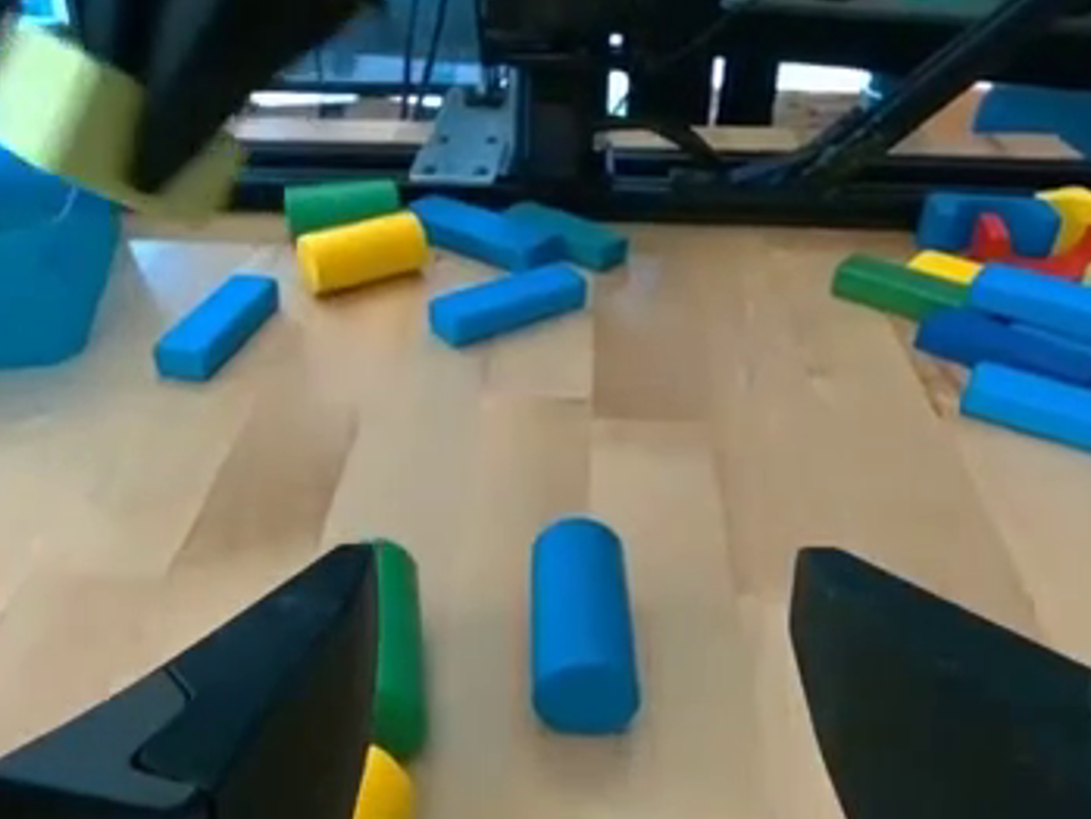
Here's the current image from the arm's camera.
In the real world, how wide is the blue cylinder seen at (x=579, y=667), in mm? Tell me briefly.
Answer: 27 millimeters or so.
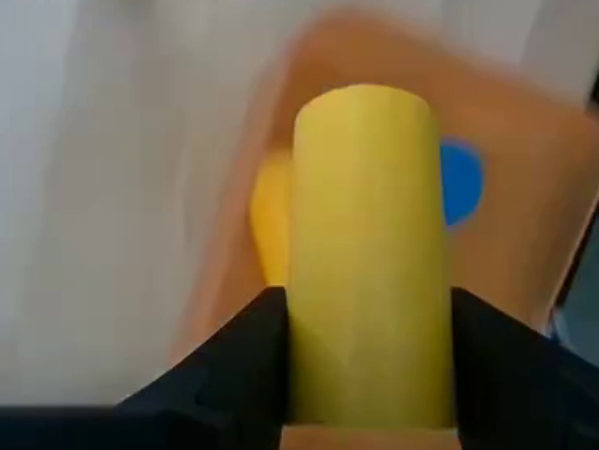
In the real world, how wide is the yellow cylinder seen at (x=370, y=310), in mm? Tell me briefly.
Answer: 28 millimeters or so.
